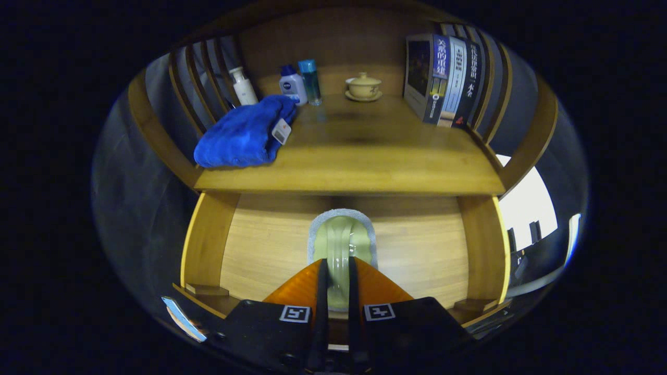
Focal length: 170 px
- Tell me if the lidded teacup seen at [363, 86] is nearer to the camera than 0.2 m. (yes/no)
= No
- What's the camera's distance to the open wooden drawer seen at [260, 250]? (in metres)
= 0.305
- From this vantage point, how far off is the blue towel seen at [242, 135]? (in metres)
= 0.221
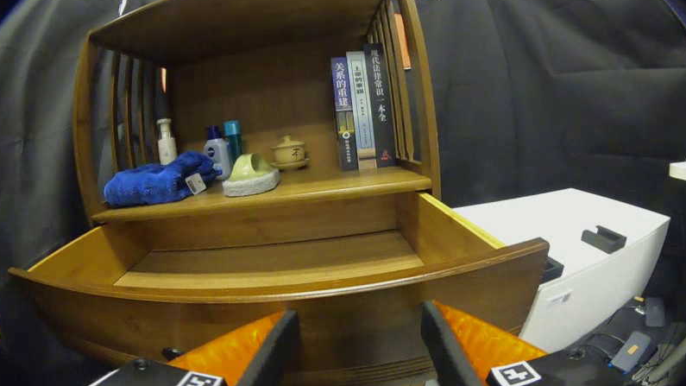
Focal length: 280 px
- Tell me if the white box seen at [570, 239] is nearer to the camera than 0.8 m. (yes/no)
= Yes
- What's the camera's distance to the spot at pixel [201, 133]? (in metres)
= 0.691
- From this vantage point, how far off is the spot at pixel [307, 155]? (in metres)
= 0.717
